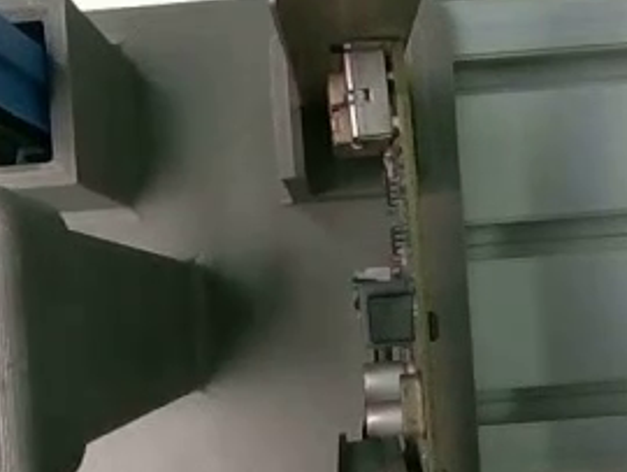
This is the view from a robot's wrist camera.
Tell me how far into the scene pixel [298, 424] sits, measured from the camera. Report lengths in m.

Its depth is about 0.21 metres.

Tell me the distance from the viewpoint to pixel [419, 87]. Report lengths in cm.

Somewhere near 22 centimetres.

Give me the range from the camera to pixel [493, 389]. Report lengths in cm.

Close to 22 centimetres.

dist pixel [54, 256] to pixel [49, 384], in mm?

That's roughly 13 millimetres.

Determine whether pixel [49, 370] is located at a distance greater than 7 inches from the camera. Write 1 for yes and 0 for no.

0

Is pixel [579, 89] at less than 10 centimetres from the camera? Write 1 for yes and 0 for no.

0

